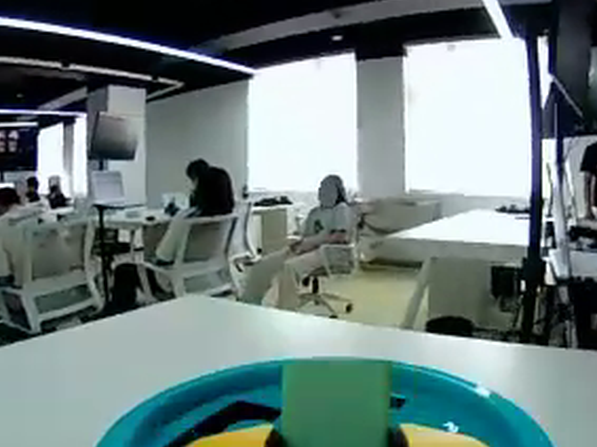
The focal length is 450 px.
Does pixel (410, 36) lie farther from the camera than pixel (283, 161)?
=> Nope
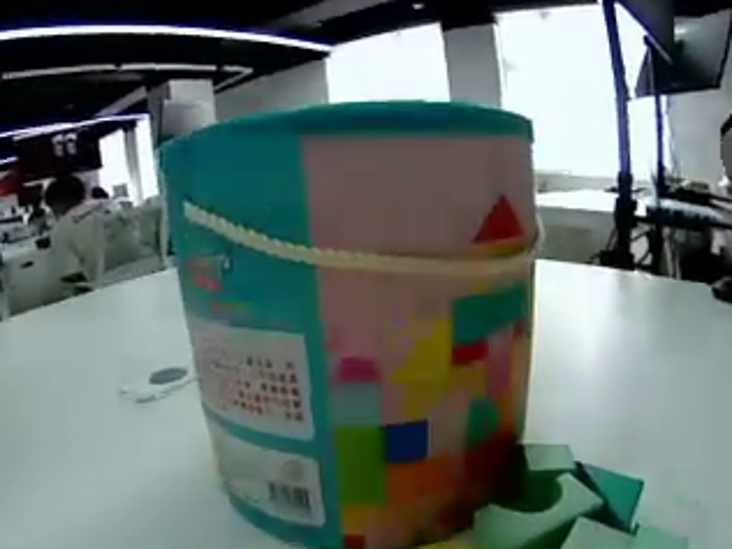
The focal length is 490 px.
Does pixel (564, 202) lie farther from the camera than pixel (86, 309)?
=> Yep
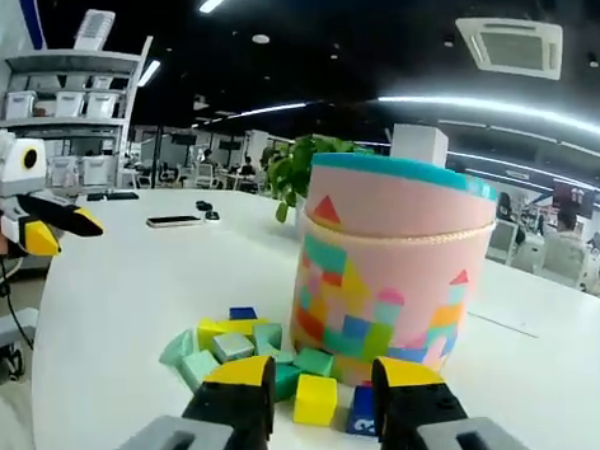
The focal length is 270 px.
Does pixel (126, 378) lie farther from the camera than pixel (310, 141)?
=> Nope
